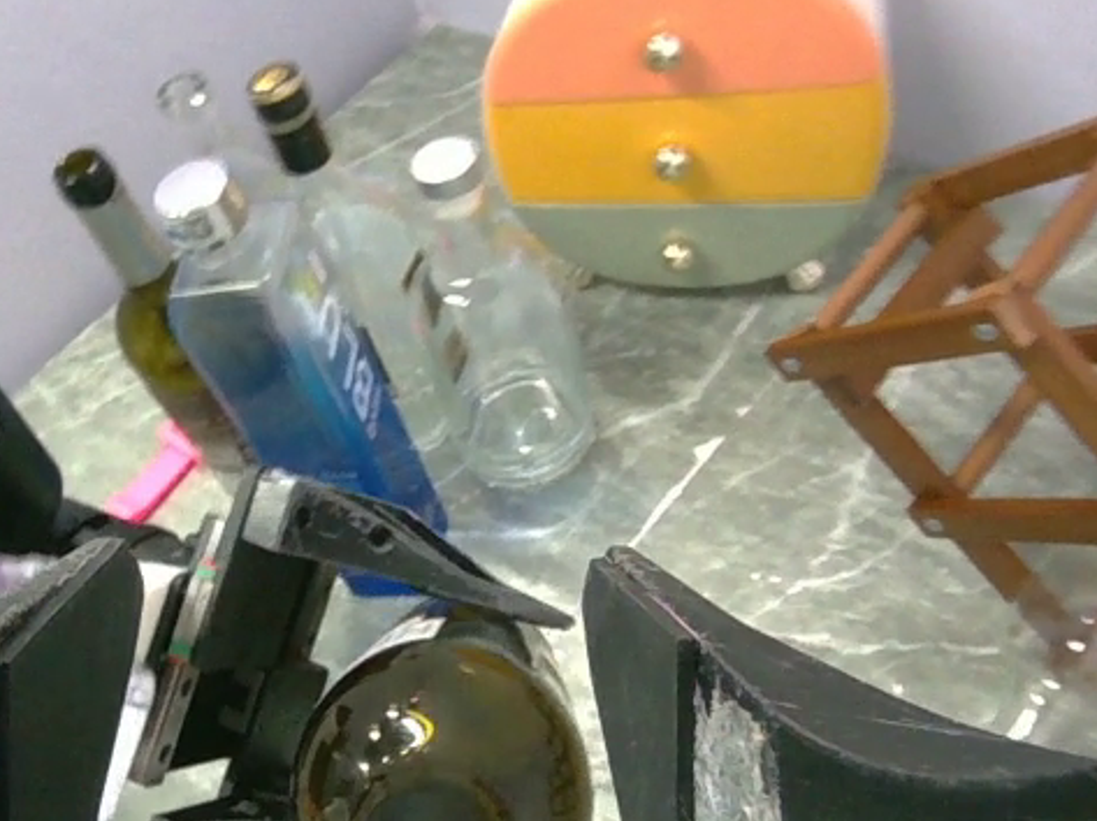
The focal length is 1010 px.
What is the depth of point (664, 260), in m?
0.652
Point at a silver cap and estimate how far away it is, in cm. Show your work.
Position in the image: (200, 202)
Edges: (179, 166), (220, 247)
Size in pixels = sqrt((220 - 179)^2 + (247 - 166)^2) = 91 px
Real size: about 3.8 cm
Depth = focal length * real size / size in pixels = 1010 * 3.8 / 91 = 42.2 cm
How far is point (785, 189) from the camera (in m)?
0.595
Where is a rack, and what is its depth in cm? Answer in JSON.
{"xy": [959, 311], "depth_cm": 37.1}
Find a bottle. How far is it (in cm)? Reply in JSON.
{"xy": [441, 771], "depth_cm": 21.2}
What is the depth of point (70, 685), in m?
0.119
